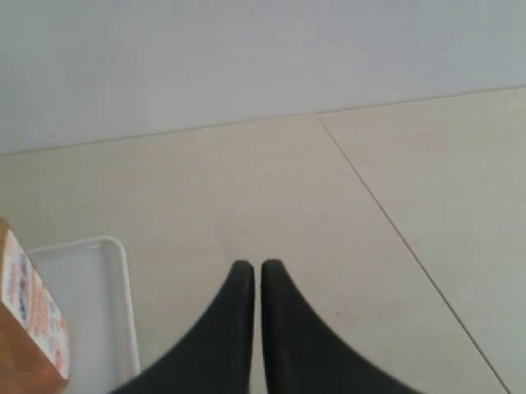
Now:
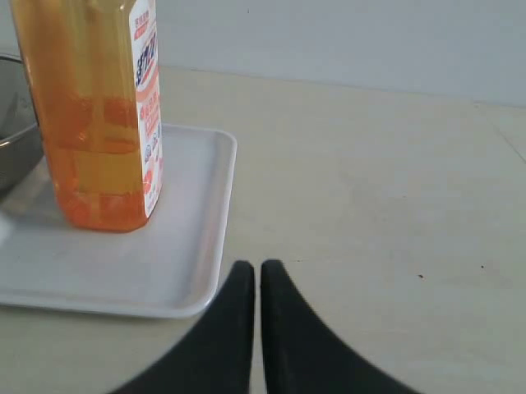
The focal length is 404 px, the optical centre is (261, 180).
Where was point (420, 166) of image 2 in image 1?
[285, 215]
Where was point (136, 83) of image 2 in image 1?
[24, 326]
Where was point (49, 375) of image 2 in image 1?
out of view
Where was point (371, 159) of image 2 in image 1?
[246, 221]
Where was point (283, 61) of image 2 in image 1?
[144, 123]
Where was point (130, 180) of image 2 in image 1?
[43, 374]
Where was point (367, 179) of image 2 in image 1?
[246, 248]
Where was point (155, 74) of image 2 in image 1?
[34, 280]
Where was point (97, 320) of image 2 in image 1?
out of view
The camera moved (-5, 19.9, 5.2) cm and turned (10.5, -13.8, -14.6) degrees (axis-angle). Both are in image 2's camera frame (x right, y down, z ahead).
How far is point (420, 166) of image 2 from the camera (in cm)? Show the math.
In image 1: (285, 215)
Lens distortion: small
With the camera's turn undone = (285, 215) rotated by (-10.5, 13.8, 14.6) degrees = (367, 313)
Parallax in y = 313 - 166 = 147 px
Pixels from centre = 313 - 180 = 133 px
Depth = (focal length * move down - pixels from centre * move ahead) / parallax = (404 * 19.9 - 133 * 5.2) / 147 = (8039.6 - 691.6) / 147 = 7348 / 147 = 50.0 cm
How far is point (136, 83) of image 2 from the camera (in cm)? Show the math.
In image 1: (24, 326)
Lens distortion: small
With the camera's turn undone = (24, 326) rotated by (-10.5, 13.8, 14.6) degrees = (93, 341)
Parallax in y = 341 - 83 = 258 px
Pixels from centre = 341 - 180 = 161 px
Depth = (focal length * move down - pixels from centre * move ahead) / parallax = (404 * 19.9 - 161 * 5.2) / 258 = (8039.6 - 837.2) / 258 = 7202.4 / 258 = 27.9 cm
